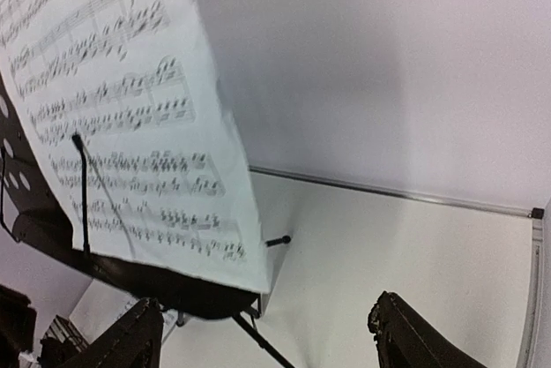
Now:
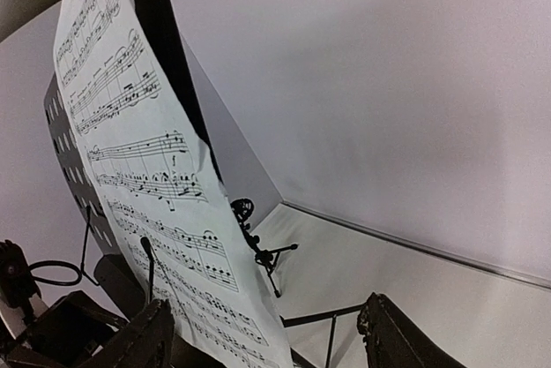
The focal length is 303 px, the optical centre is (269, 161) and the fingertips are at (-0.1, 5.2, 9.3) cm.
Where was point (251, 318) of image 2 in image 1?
[208, 151]
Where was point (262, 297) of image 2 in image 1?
[222, 116]
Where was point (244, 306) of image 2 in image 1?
[201, 137]
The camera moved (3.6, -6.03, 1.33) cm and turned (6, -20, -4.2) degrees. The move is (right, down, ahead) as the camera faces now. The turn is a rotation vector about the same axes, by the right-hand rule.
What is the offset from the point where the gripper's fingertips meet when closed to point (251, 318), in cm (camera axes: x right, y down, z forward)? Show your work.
Match in image 1: (208, 151)
Lens distortion: too large to triangulate
Depth ≈ 13.3 cm
Right of the camera ≈ -0.8 cm
Down from the camera ≈ 7.6 cm
Offset = (right, down, depth) - fingertips = (-0.8, 7.6, 13.3) - (-0.1, 5.2, 9.3) = (-0.7, 2.4, 4.0) cm
If I closed now, would that point be between the fingertips? no
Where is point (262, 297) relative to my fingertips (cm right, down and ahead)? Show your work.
Match in image 1: (222, 116)
Lens distortion: small
Without the rotation = (222, 116) rotated by (-6, 20, 4.2) degrees = (331, 149)
Parallax in y = 149 - 297 = -148 px
Pixels from centre = 149 - 161 = -12 px
Depth = (focal length · move down - pixels from centre · move ahead) / parallax = (303 · (-6.03) - (-12) · 1.33) / (-148) = (-1827.09 - (-15.96)) / (-148) = -1811.13 / (-148) = 12.2 cm
Right of the camera ≈ -0.3 cm
Down from the camera ≈ 5.9 cm
Offset = (right, down, depth) - fingertips = (-0.3, 5.9, 12.2) - (-0.1, 5.2, 9.3) = (-0.2, 0.7, 2.9) cm
If I closed now, would that point be between the fingertips? no
